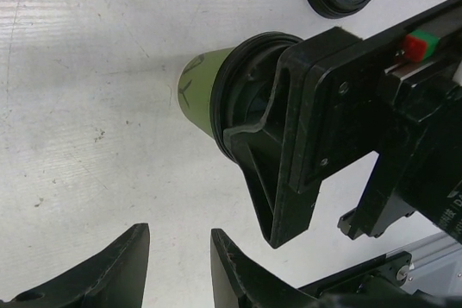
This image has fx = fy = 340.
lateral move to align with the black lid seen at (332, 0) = 13.6cm right.
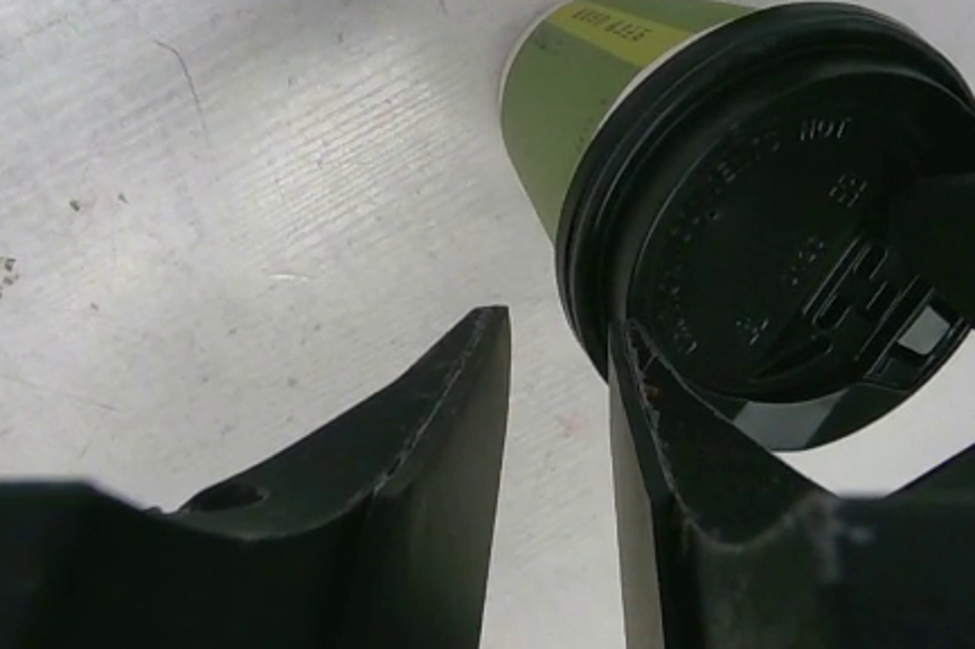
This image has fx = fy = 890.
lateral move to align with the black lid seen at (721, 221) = 2.8cm right.
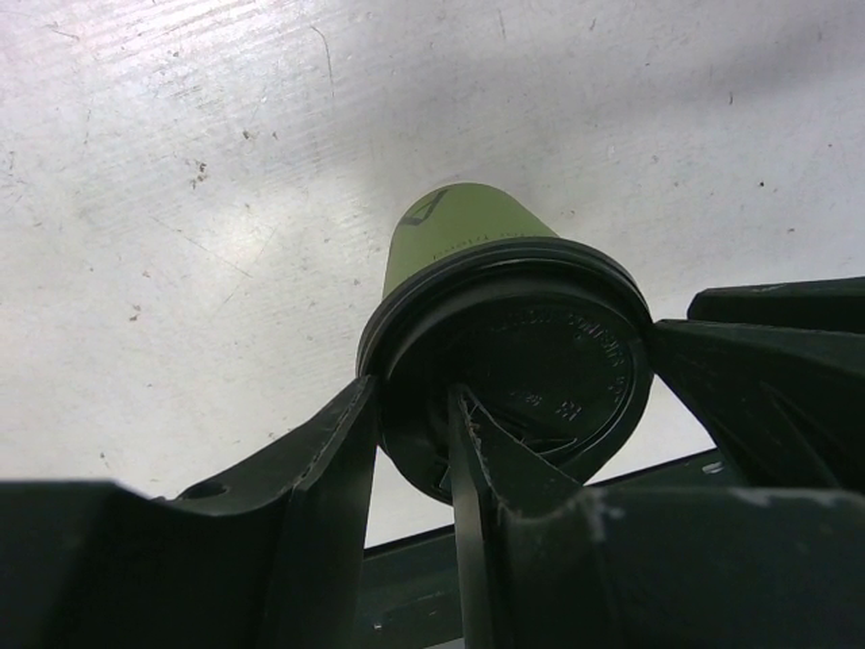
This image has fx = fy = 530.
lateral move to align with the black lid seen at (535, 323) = 3.2cm right.
